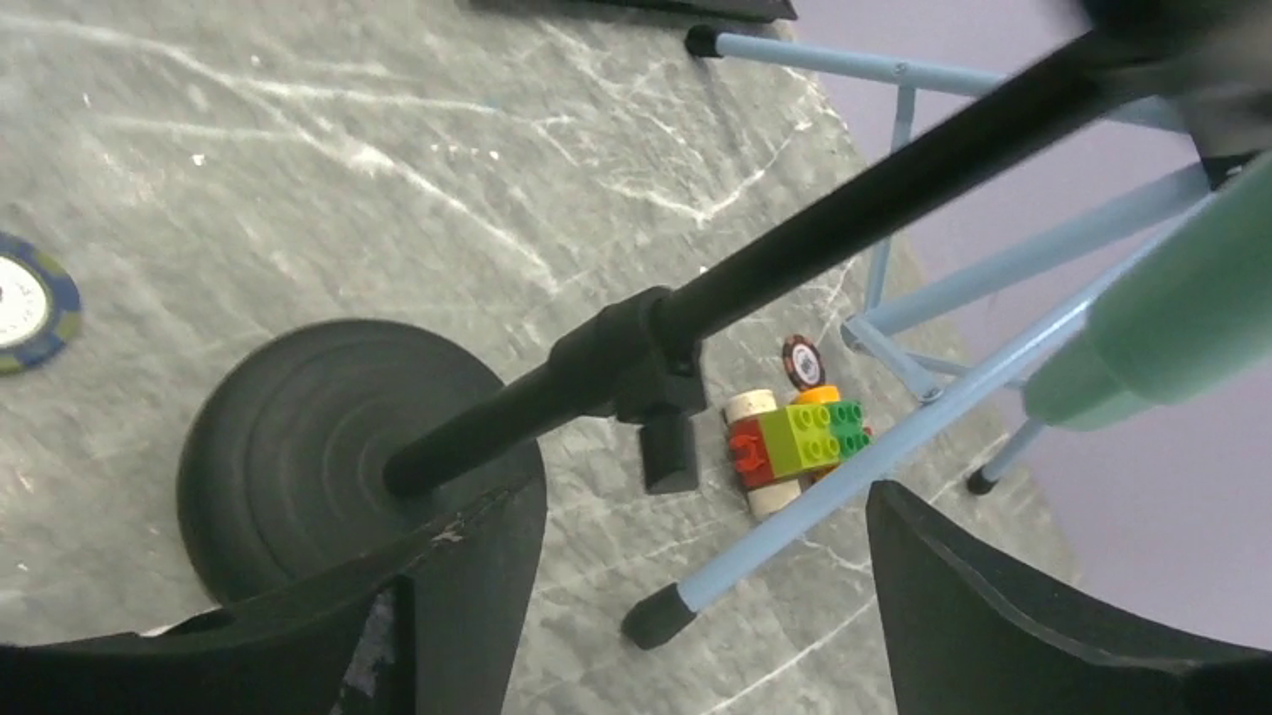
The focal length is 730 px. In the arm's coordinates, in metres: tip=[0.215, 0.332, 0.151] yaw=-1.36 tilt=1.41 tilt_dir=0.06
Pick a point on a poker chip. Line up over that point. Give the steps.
Poker chip: at (37, 285)
Where the gripper would land: (683, 499)
Offset right in the image ≈ -0.120 m
Offset up in the image ≈ 0.066 m
Image right, in the arm's axes = (cos(yaw), sin(yaw)) = (cos(-1.36), sin(-1.36)) = (0.209, -0.978)
Image up, in the arm's axes = (-sin(yaw), cos(yaw)) = (0.978, 0.209)
Move = offset right × image right + offset up × image up = -0.120 × (0.209, -0.978) + 0.066 × (0.978, 0.209) = (0.039, 0.131) m
New position = tip + move = (0.215, 0.332) + (0.039, 0.131) = (0.254, 0.463) m
Length of the move = √(0.039² + 0.131²) = 0.137 m
Lined up before the move (within 0.02 m)? 0.137 ≥ 0.02, so no
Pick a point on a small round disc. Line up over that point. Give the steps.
Small round disc: at (355, 383)
Where the gripper would land: (683, 499)
Offset right in the image ≈ -0.039 m
Offset up in the image ≈ 0.062 m
Image right, in the arm's axes = (cos(yaw), sin(yaw)) = (cos(-1.36), sin(-1.36)) = (0.209, -0.978)
Image up, in the arm's axes = (-sin(yaw), cos(yaw)) = (0.978, 0.209)
Move = offset right × image right + offset up × image up = -0.039 × (0.209, -0.978) + 0.062 × (0.978, 0.209) = (0.052, 0.051) m
New position = tip + move = (0.215, 0.332) + (0.052, 0.051) = (0.267, 0.383) m
Length of the move = √(0.052² + 0.051²) = 0.073 m
Lined up before the move (within 0.02 m)? 0.073 ≥ 0.02, so no
